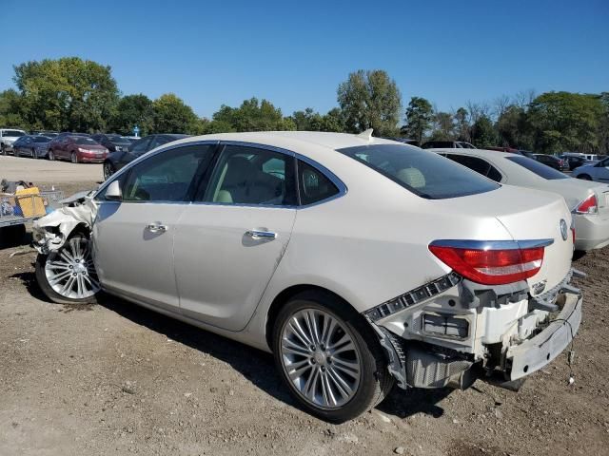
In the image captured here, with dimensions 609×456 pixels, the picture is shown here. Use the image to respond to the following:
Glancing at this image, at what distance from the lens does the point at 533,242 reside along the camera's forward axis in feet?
8.72

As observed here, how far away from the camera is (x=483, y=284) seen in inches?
97.7

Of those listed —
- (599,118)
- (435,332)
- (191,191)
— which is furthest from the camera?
(599,118)

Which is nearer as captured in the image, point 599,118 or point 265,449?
point 265,449

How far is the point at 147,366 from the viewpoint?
3742 mm

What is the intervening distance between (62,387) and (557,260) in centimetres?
317

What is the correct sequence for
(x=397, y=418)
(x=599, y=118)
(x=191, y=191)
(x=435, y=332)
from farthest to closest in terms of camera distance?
(x=599, y=118)
(x=191, y=191)
(x=397, y=418)
(x=435, y=332)

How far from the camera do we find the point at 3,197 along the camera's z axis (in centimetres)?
662

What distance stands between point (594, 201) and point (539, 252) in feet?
14.4

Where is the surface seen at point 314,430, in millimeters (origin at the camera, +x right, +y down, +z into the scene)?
(57, 1169, 3004)

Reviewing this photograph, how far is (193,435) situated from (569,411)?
2.30m

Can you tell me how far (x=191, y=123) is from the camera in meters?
75.4

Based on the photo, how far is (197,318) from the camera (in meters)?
3.69

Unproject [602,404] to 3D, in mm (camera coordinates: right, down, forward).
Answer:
(1922, 1137, 3363)

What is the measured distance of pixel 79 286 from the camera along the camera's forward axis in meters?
4.80

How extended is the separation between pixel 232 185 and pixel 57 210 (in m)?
2.09

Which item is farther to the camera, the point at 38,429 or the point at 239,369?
the point at 239,369

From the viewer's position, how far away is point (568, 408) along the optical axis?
130 inches

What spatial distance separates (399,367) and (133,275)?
231cm

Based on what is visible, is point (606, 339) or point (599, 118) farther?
point (599, 118)

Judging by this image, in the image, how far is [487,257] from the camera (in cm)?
250

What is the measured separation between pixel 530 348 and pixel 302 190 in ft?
5.03

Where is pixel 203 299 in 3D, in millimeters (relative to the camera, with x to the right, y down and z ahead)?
(-699, 495, 3600)
